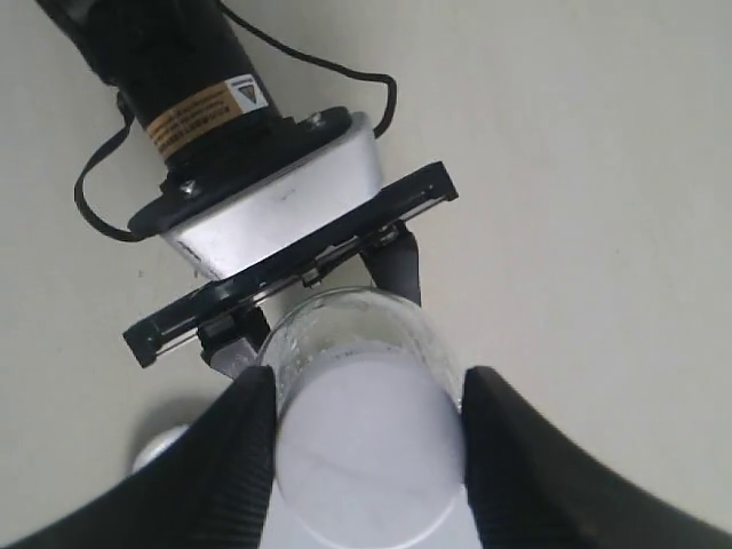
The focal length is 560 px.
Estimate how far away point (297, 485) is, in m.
0.074
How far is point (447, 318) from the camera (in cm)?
34.7
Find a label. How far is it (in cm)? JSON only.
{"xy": [235, 97], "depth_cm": 23.2}
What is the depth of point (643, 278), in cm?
35.9
